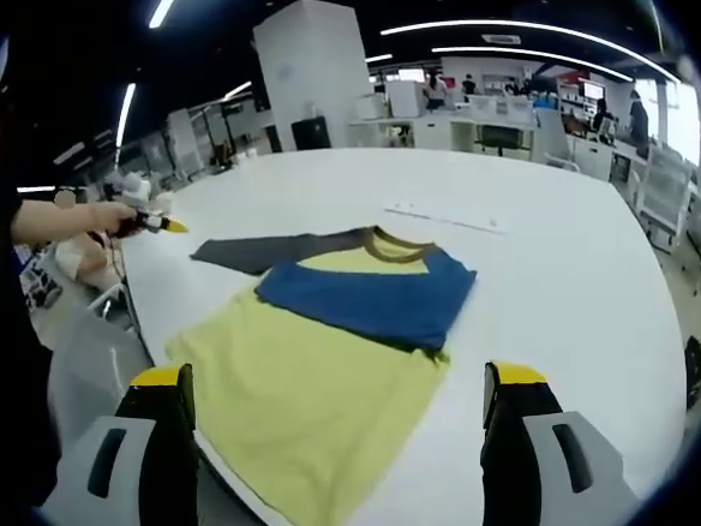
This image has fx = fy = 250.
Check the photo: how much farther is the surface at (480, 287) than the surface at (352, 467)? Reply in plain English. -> I'd say 163 millimeters.
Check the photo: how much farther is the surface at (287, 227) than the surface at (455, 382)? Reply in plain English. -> I'd say 367 millimeters.
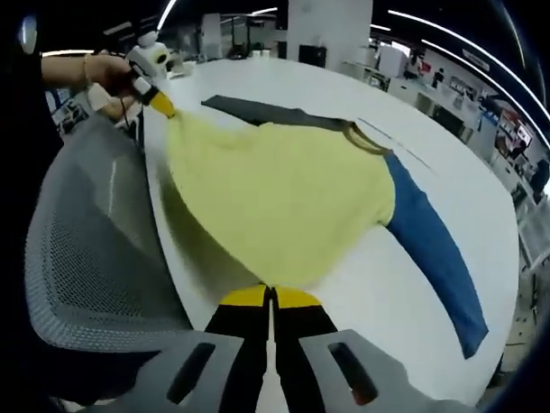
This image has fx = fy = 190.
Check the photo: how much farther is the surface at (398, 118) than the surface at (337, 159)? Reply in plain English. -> I'd say 209 millimeters.
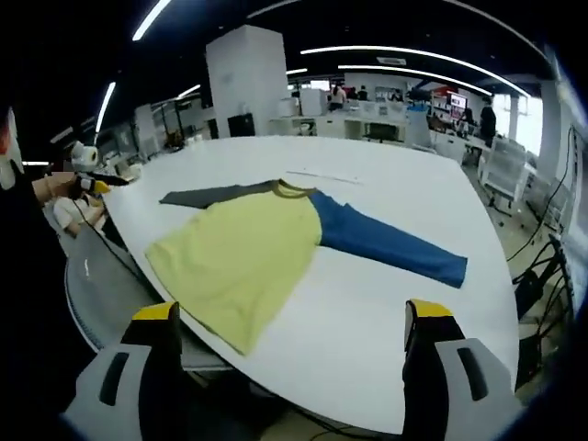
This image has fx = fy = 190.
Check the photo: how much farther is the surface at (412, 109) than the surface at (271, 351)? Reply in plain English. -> I'd say 1422 millimeters.
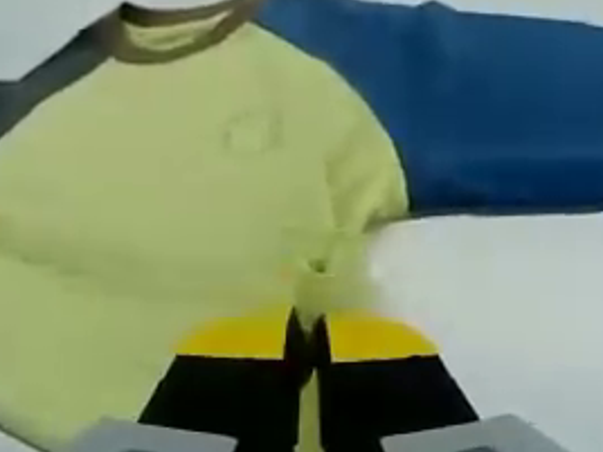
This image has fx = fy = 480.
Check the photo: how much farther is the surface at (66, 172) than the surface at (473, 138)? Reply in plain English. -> I'd say 65 millimeters.
